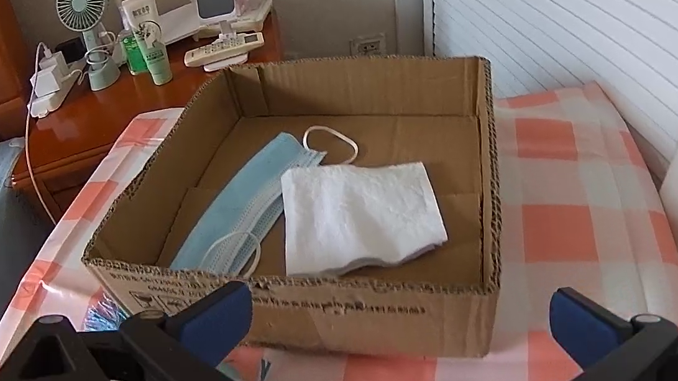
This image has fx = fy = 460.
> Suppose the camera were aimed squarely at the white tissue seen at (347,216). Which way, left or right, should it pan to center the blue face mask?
left
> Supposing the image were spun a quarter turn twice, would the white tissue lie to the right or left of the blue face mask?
left
